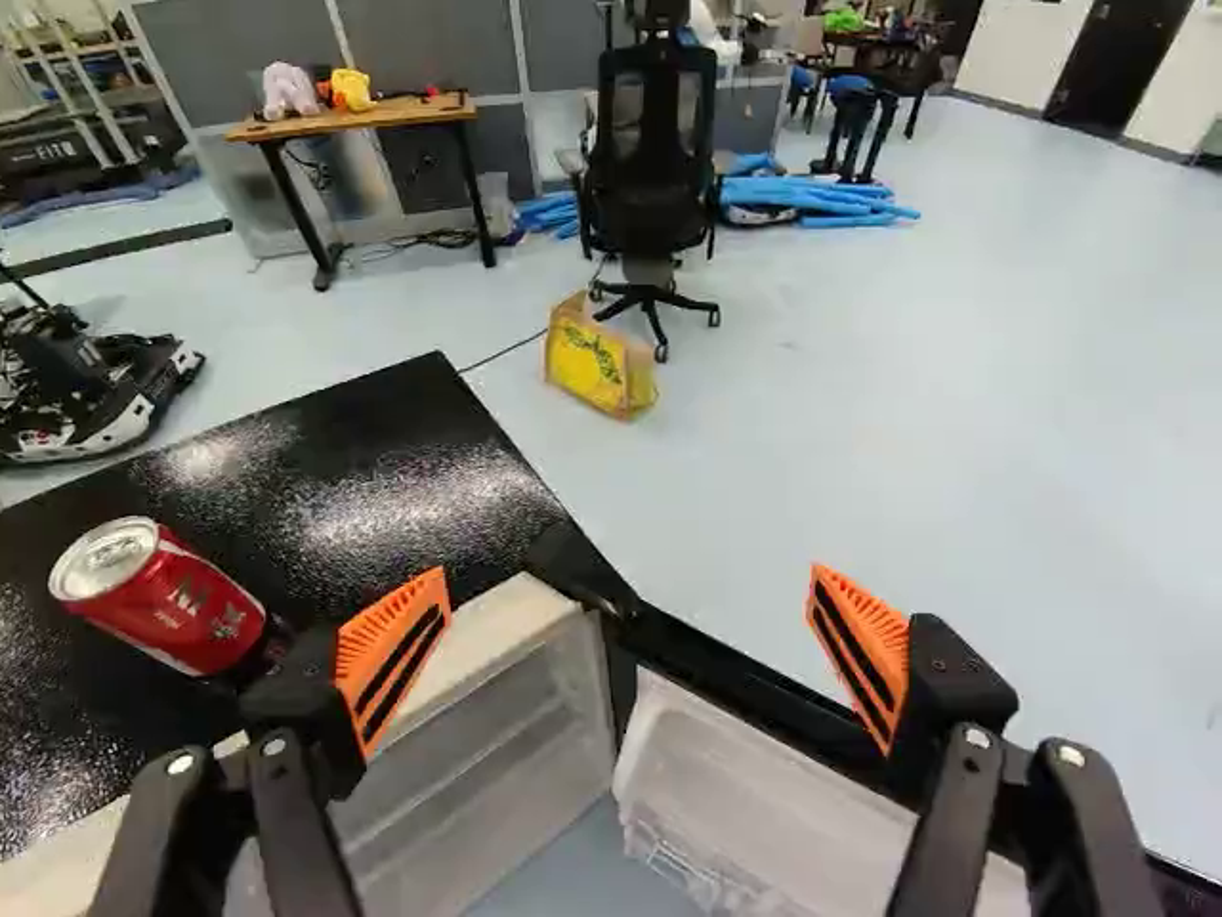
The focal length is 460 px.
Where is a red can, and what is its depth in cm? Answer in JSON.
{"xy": [170, 598], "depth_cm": 26.6}
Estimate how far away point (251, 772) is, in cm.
9.7
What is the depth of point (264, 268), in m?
2.568
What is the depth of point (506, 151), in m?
2.577
